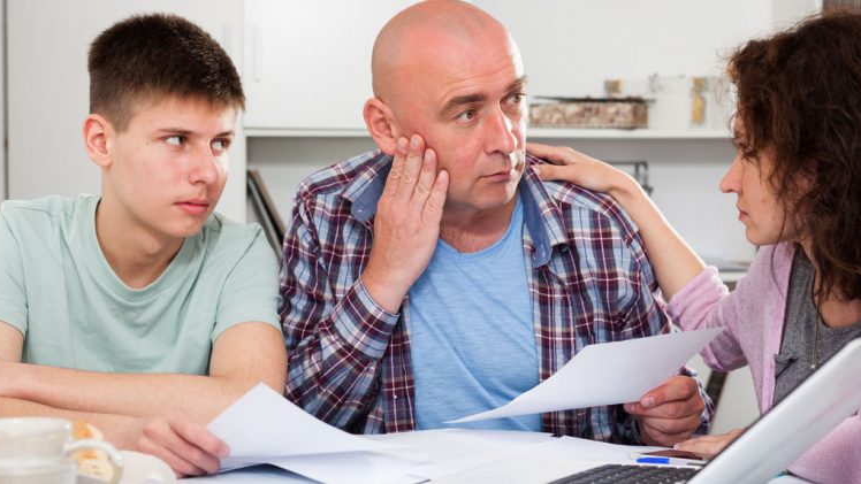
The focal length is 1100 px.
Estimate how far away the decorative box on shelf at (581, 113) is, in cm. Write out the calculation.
Endpoints: (528, 113), (648, 113)
Actual size: about 35.0 cm
Apparent size = 648 - 528 = 120 px
Distance from the camera = focal length * actual size / apparent size = 1100 * 35.0 / 120 = 320.8 cm
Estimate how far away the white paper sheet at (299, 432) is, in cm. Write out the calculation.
Endpoints: (222, 467), (380, 447)
Actual size: about 14.9 cm
Apparent size = sqrt((380 - 222)^2 + (467 - 447)^2) = 159 px
Distance from the camera = focal length * actual size / apparent size = 1100 * 14.9 / 159 = 103.1 cm
